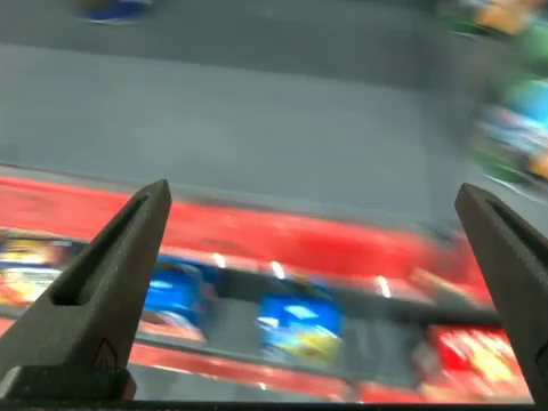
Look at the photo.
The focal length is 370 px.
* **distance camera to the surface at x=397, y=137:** 28.7 centimetres.
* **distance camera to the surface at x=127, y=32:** 36.8 centimetres.
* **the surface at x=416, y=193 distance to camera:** 25.5 centimetres.
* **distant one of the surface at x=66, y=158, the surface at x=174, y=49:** The surface at x=174, y=49.
